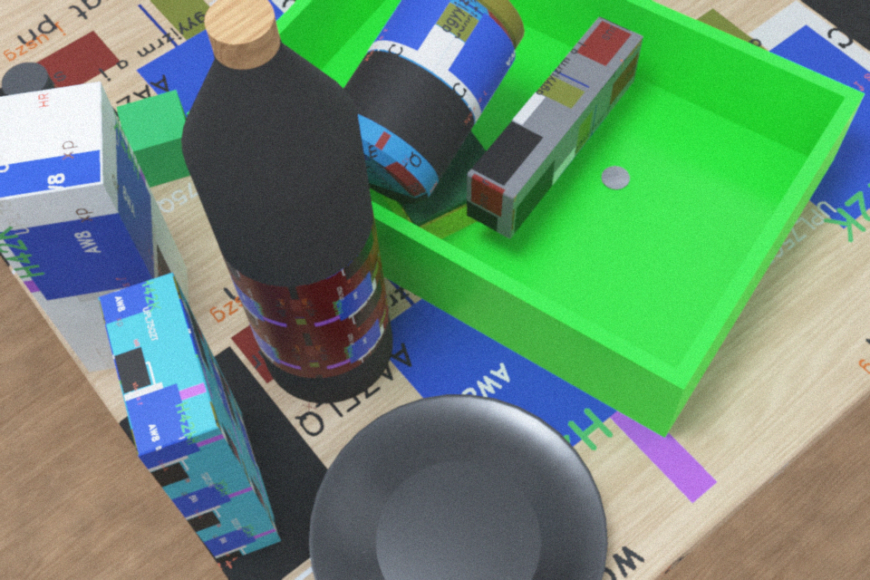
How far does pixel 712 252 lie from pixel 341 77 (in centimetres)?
31.5

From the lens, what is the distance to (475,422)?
68.6cm

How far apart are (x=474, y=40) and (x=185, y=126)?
23.1cm

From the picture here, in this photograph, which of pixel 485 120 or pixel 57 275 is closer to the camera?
pixel 57 275

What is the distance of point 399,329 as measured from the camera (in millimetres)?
738

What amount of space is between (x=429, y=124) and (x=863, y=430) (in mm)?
1241

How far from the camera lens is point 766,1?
87.3 centimetres

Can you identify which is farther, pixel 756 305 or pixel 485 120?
pixel 485 120

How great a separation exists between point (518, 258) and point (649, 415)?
149mm

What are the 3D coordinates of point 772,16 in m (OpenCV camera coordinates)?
(0.270, -0.219, 0.865)

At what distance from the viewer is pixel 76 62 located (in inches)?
34.19

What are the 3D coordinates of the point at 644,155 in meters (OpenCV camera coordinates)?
(0.155, -0.099, 0.799)

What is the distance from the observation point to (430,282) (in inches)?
28.33

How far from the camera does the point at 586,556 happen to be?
63.9 cm

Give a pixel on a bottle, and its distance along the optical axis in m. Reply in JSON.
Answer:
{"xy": [290, 207], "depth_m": 0.515}

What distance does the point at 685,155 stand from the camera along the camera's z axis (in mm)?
797

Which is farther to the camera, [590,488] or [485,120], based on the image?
[485,120]

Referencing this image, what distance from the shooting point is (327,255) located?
0.562m

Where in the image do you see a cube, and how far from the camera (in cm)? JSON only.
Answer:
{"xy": [156, 136], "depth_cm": 77.2}
